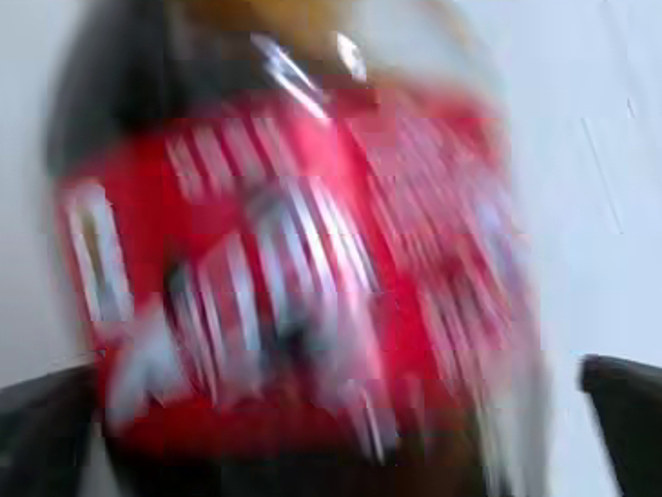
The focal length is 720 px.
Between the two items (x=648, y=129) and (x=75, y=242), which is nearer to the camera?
(x=75, y=242)

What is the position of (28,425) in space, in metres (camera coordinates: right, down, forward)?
(-0.032, 0.019, 0.072)

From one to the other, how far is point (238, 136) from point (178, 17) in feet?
0.060

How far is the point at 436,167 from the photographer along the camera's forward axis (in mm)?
85

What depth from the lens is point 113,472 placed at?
0.283 ft

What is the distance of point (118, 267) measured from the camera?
0.079m

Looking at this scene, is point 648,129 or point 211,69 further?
point 648,129

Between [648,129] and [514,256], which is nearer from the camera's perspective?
[514,256]

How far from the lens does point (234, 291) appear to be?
0.075 meters

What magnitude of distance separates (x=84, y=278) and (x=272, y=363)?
2.7 cm

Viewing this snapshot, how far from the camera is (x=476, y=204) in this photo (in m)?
0.088

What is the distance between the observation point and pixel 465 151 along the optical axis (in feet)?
0.291

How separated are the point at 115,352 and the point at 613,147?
0.716ft

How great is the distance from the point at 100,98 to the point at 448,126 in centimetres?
4.2

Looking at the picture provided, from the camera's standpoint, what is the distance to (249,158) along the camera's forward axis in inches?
3.00

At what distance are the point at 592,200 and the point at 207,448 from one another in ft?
0.631

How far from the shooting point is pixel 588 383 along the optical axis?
104 mm

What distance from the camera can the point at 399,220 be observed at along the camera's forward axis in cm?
7.9

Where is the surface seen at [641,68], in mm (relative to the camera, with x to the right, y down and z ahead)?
(117, -67, 285)

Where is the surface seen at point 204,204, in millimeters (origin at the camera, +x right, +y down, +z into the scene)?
(-13, -5, 76)

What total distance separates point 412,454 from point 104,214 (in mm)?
44
